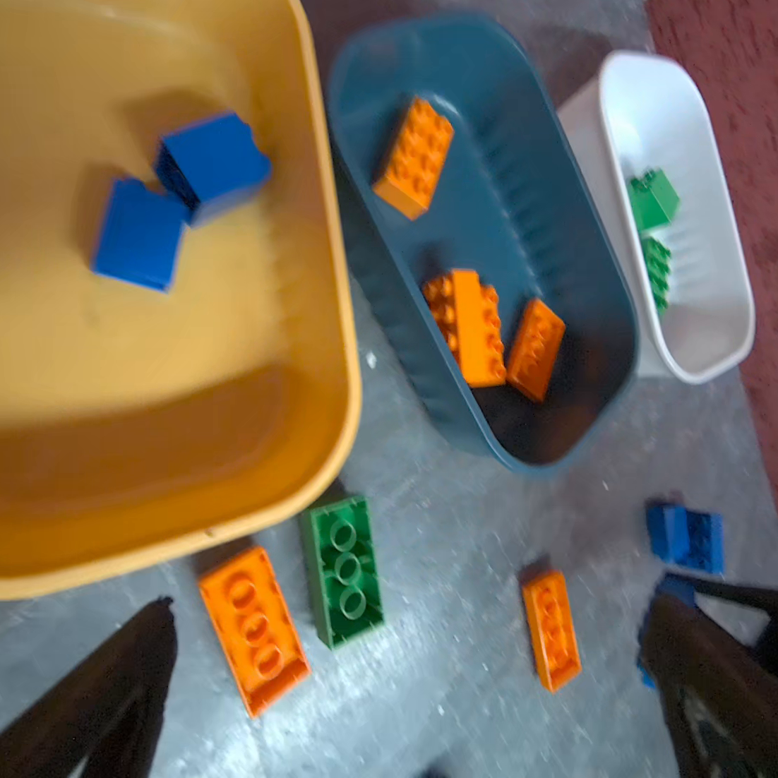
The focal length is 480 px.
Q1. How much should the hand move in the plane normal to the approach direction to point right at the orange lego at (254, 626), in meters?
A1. left by 0.075 meters, down by 0.129 meters

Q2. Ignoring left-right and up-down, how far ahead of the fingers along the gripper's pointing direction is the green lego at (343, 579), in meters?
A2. 0.113 meters

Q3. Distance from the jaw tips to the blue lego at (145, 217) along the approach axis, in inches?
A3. 6.2 inches

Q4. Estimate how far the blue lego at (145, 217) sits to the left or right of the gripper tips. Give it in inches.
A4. left by 4.6 inches

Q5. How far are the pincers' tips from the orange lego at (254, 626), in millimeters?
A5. 175 millimeters

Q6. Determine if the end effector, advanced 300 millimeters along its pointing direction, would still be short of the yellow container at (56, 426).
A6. nope

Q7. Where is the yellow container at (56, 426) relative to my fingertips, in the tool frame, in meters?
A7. left by 0.149 meters, down by 0.030 meters, forward by 0.109 meters

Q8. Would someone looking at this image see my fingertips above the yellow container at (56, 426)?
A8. nope

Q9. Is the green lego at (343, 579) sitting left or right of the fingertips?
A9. left

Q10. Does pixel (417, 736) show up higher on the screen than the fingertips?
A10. nope

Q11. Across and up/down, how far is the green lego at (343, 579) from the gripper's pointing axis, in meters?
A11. left by 0.034 meters, down by 0.125 meters

